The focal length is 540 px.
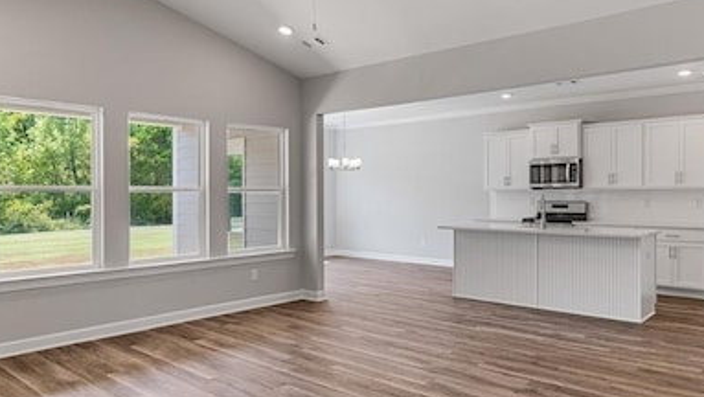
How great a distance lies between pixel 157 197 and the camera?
5.74 metres

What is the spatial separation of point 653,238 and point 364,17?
3992 millimetres

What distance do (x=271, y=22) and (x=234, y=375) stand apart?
3.54 m

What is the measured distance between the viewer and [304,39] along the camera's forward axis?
5872mm

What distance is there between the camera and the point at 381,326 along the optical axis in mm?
5497

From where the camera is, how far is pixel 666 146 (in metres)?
7.10

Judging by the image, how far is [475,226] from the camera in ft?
21.7

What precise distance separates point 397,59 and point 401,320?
2832 millimetres

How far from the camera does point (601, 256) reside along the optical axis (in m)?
5.65

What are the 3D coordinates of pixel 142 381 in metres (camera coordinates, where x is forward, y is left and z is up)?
(3.93, 1.52, -1.34)

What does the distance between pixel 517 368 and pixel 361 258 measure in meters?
7.37

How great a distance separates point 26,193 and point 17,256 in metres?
0.56

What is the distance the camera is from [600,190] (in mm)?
7840

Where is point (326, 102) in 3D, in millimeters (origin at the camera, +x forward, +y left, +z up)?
(6697, 313, 1192)

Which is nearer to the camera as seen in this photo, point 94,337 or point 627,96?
point 94,337

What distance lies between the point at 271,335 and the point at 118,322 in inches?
59.7

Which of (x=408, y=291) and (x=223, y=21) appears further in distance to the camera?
(x=408, y=291)

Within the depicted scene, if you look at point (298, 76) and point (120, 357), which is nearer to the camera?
point (120, 357)

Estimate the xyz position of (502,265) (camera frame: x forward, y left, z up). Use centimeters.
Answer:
(648, -184, -82)

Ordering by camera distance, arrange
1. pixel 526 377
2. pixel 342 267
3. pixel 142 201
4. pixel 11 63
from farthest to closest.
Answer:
pixel 342 267 > pixel 142 201 > pixel 11 63 > pixel 526 377

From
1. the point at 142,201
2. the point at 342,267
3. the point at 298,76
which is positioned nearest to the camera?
the point at 142,201

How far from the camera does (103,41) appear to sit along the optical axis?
5.19m

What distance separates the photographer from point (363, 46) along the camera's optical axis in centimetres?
580
